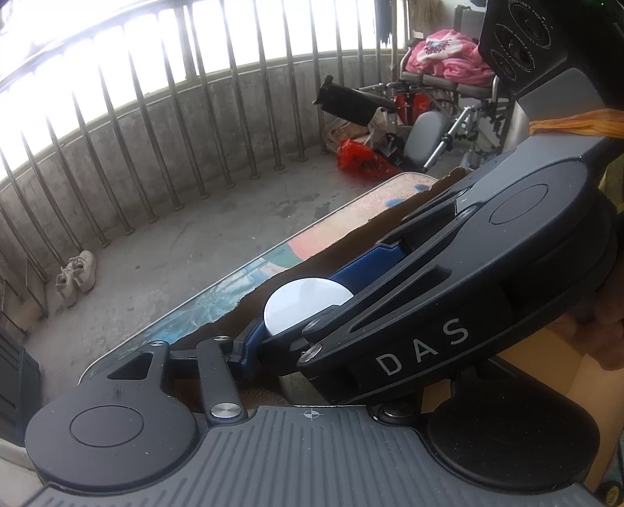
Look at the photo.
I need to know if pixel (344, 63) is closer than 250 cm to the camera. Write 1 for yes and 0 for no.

1

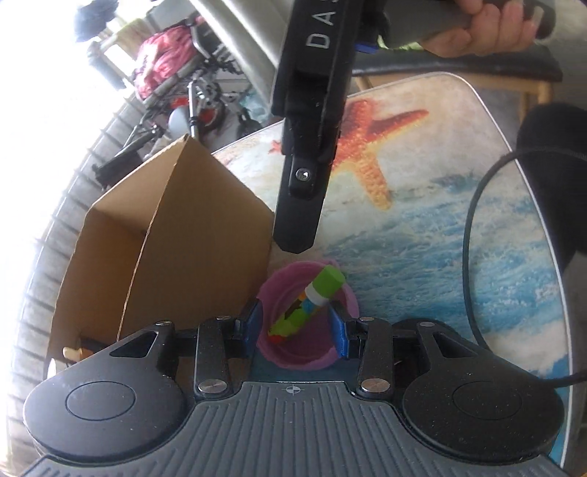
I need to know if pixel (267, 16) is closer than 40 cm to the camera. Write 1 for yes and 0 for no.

0

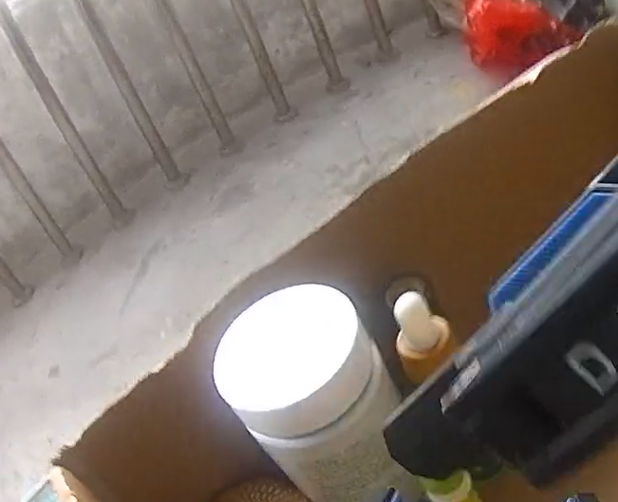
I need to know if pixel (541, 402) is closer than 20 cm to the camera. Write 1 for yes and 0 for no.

1

